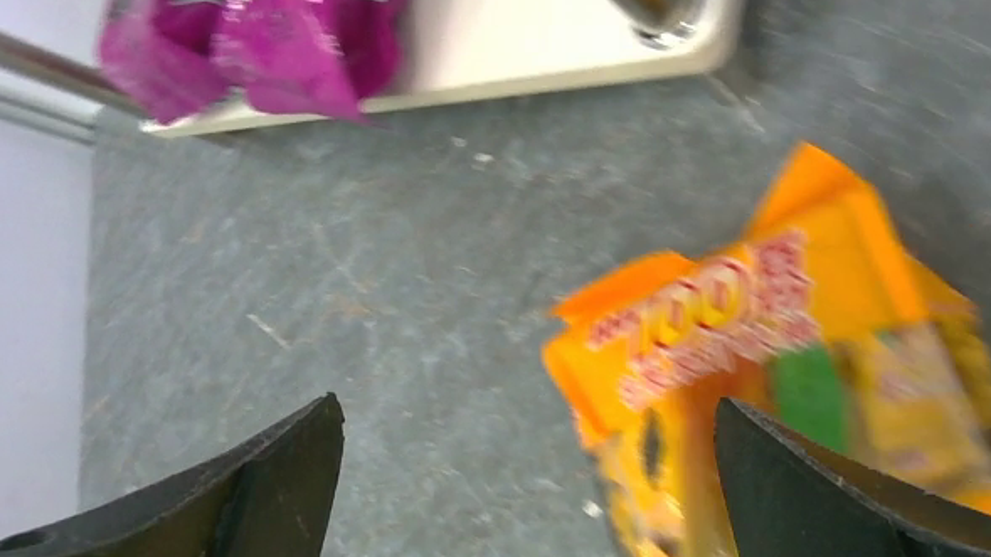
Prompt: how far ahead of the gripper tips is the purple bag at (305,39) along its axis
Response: about 21cm

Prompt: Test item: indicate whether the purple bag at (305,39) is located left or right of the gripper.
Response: left

